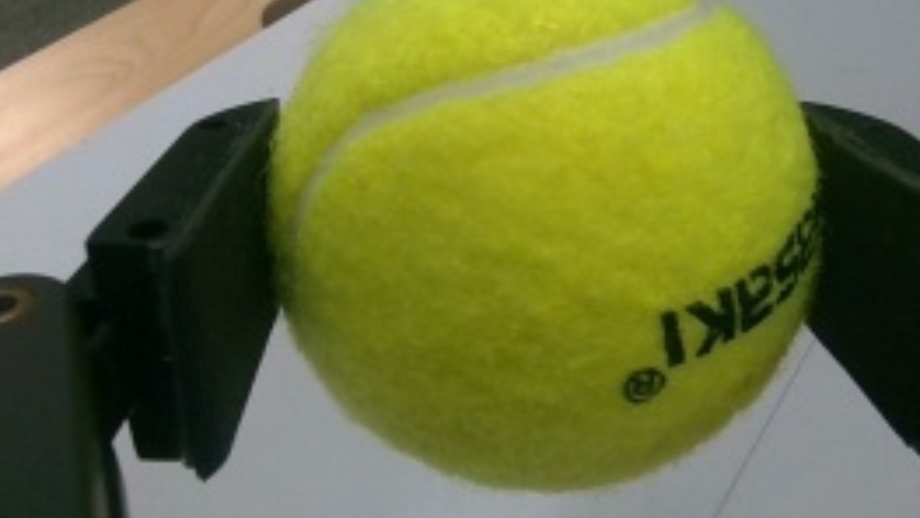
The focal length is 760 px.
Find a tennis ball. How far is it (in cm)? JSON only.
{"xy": [540, 211], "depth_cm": 7.7}
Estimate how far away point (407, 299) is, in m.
0.083
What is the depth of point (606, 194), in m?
0.077
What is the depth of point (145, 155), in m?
0.333
